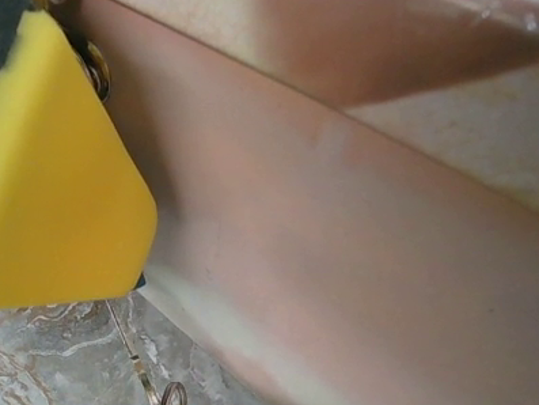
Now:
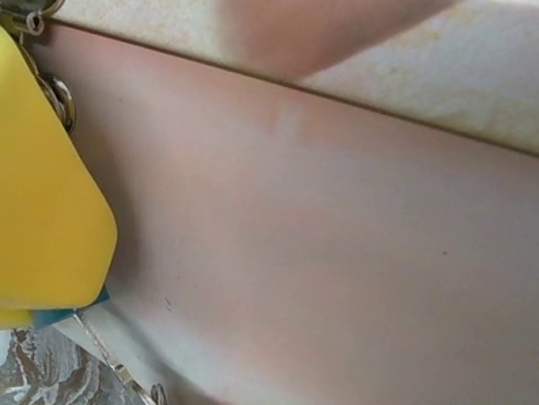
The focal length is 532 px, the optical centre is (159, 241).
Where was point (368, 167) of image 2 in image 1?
moved
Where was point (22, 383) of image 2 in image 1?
hidden
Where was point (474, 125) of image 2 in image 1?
moved
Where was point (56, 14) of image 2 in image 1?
moved
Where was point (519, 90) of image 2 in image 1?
out of view
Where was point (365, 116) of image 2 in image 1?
moved
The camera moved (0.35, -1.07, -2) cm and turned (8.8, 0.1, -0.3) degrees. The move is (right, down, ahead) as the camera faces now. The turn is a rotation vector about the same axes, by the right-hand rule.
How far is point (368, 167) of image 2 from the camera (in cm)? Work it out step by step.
In image 1: it moved, so can't triangulate
Depth ~ 6.3 cm
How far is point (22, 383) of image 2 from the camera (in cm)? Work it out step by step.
In image 1: hidden, so can't triangulate
Depth ~ 20.8 cm
